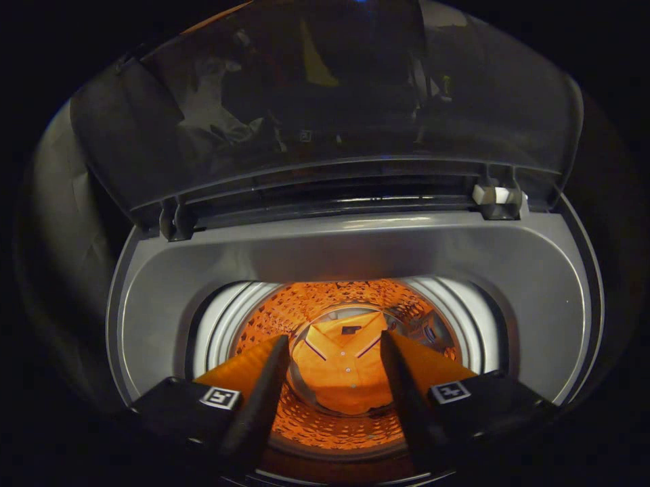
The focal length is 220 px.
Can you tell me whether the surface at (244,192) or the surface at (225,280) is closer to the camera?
The surface at (244,192)

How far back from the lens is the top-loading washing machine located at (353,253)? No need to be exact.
14 cm

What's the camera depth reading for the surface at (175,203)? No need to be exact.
14 cm

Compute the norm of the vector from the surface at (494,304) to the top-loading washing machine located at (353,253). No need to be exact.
13 cm

